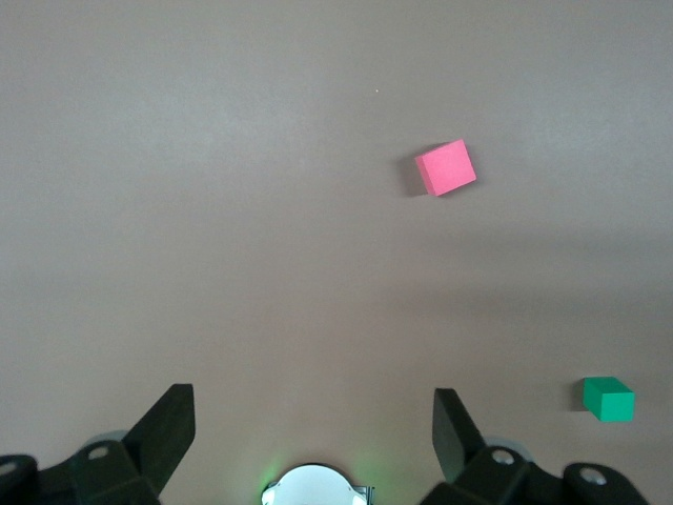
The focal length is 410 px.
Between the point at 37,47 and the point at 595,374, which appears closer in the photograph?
the point at 37,47

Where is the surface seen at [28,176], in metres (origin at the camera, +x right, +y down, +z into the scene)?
(-0.490, -0.127, 0.636)

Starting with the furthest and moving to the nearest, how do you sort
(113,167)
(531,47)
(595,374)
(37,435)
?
(37,435), (595,374), (113,167), (531,47)

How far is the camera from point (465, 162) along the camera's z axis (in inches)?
21.89

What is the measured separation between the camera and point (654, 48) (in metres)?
0.571

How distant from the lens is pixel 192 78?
1.966ft

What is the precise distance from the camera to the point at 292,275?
65.4cm

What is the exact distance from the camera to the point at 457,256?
0.640 meters

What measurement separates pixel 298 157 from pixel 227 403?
1.426 ft

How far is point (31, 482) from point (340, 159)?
56.1 cm

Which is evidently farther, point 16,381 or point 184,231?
point 16,381

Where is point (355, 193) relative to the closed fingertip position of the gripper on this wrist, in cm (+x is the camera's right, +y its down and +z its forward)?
(3.5, -16.0, 46.1)

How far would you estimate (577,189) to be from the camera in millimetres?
613

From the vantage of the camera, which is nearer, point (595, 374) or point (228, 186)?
point (228, 186)

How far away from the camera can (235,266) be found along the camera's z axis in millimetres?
655

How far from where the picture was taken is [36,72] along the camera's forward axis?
60.5 cm

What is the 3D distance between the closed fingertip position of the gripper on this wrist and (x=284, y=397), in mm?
569

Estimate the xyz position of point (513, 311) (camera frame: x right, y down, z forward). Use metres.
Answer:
(0.280, 0.089, 0.655)

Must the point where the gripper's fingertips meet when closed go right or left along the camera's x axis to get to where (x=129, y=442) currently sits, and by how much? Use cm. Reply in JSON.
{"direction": "left", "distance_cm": 5.0}

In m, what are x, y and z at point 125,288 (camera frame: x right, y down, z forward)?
(-0.353, 0.052, 0.669)

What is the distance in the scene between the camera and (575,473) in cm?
9.7

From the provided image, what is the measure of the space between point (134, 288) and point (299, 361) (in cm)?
29.8

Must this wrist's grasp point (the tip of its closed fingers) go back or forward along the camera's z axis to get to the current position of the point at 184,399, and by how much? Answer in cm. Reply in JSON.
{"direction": "back", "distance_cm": 2.3}

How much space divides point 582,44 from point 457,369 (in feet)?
1.710

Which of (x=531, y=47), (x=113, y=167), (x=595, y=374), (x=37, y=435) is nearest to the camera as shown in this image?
(x=531, y=47)

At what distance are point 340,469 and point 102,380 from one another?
446 mm

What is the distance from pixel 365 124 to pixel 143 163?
0.346 metres
